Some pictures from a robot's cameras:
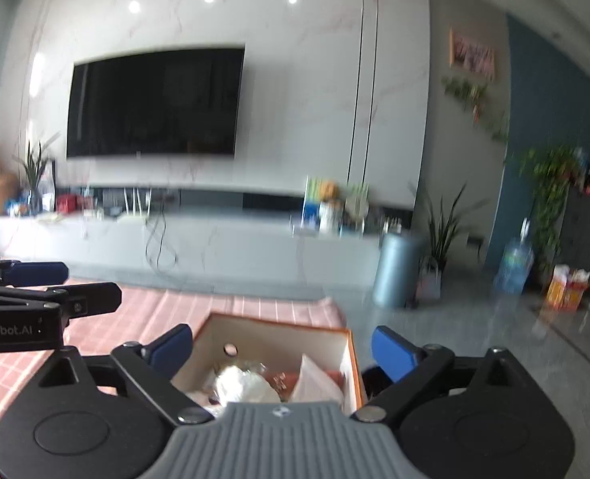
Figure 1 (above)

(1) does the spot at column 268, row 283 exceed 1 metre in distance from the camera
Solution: yes
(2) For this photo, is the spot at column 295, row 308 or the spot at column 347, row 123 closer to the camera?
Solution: the spot at column 295, row 308
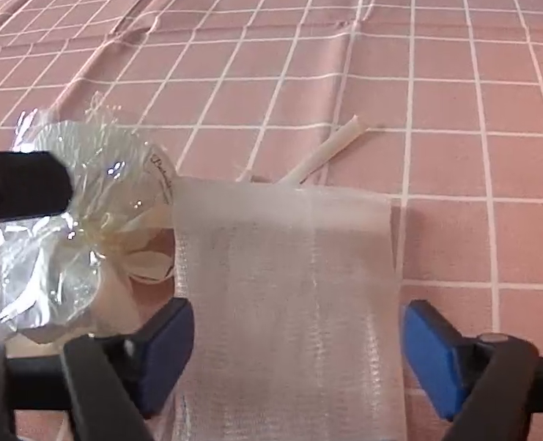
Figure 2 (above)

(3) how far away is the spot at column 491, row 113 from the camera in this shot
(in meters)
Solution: about 0.27 metres
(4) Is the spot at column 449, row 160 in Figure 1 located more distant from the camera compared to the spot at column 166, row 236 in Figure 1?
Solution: yes
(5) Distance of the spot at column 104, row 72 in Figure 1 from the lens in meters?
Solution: about 1.44 metres
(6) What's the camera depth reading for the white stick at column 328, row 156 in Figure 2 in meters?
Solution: about 0.27 metres
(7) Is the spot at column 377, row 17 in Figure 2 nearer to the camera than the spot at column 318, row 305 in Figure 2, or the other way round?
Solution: the spot at column 318, row 305 in Figure 2
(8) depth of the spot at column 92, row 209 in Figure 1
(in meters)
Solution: about 1.77 metres
